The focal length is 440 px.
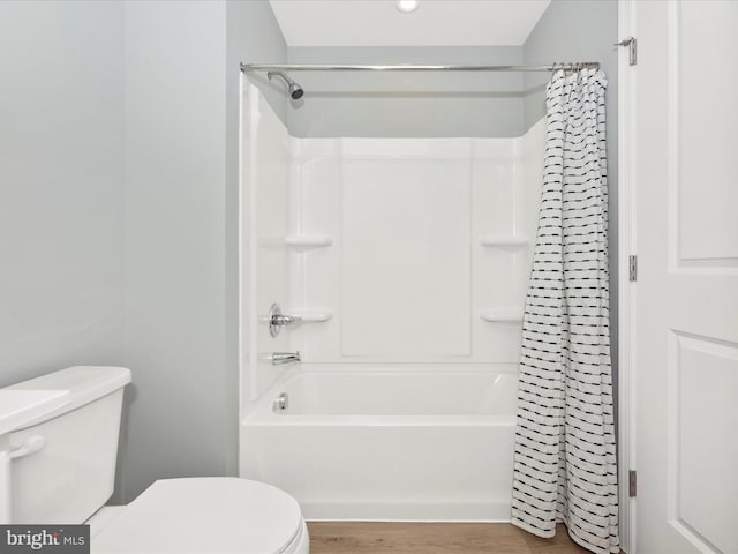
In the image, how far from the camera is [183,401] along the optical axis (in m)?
1.60

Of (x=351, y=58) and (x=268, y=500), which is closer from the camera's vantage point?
(x=268, y=500)

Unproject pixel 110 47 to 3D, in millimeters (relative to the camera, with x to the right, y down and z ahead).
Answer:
(-897, -793, 1526)

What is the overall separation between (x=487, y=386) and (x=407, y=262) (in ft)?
2.69

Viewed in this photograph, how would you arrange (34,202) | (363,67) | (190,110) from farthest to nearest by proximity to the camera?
1. (363,67)
2. (190,110)
3. (34,202)

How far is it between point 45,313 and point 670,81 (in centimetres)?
203

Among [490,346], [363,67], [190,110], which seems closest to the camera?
[190,110]

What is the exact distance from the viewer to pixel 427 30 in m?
2.49

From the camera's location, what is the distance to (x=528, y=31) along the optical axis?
2.51m

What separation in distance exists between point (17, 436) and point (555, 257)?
5.61 ft

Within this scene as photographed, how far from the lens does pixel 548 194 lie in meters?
1.73

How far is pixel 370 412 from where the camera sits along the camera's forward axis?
244 centimetres

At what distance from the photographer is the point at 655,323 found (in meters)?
1.49

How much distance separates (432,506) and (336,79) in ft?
7.69

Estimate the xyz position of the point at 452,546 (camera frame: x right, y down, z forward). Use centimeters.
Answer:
(31, 98, 161)

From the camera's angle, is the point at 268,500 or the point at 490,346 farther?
the point at 490,346

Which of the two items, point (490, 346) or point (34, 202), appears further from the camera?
point (490, 346)

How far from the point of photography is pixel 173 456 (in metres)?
1.61

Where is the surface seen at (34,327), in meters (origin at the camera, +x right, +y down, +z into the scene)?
(-0.94, 0.14, 1.24)

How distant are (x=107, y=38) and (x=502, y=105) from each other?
6.81 ft

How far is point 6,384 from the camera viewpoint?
45.5 inches

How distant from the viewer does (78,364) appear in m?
1.42

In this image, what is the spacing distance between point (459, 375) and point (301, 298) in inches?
39.4
